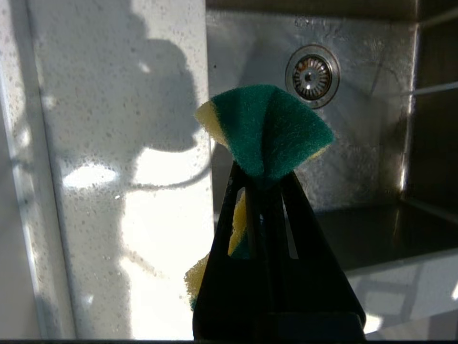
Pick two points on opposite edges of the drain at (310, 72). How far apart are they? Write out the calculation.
Actual size ≈ 11.5 cm
Opposite edges: (290, 58), (336, 90)
Size in the image = √((336 − 290)² + (90 − 58)²) = 56 px
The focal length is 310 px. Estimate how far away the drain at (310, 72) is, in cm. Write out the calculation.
Depth = focal length × actual size / size in the image = 310 × 11.5 / 56 = 63.7 cm
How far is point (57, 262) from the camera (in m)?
0.310
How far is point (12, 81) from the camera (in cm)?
26.4
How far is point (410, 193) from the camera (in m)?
0.694
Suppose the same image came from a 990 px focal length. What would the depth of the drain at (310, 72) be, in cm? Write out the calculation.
Depth = focal length × actual size / size in the image = 990 × 11.5 / 56 = 203.3 cm
